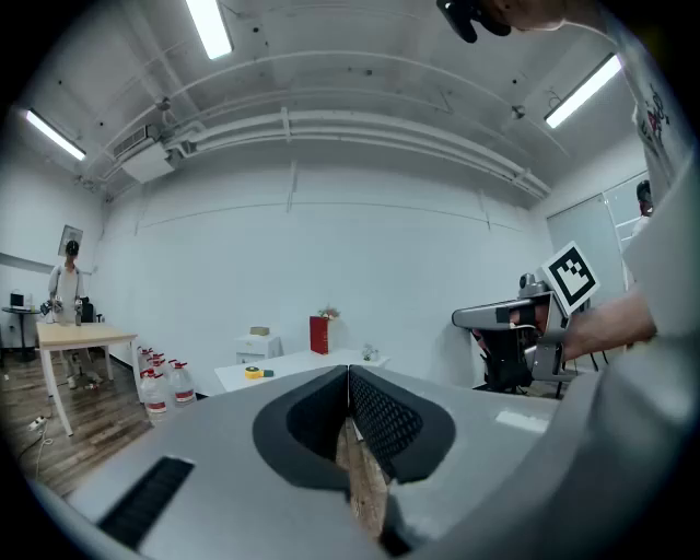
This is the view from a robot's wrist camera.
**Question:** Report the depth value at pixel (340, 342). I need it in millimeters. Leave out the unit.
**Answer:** 1466

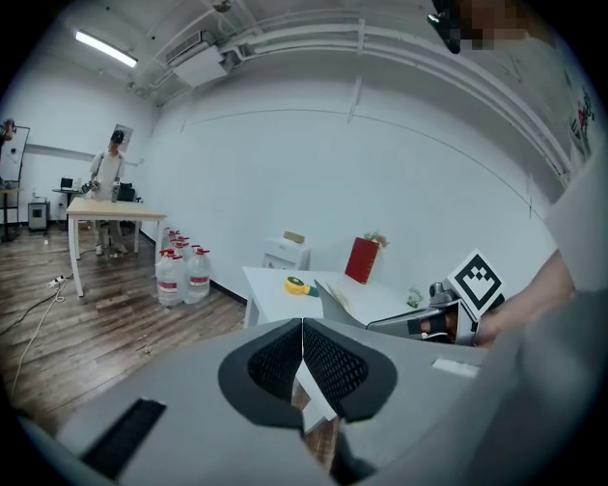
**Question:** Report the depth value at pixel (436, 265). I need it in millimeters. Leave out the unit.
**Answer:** 1008

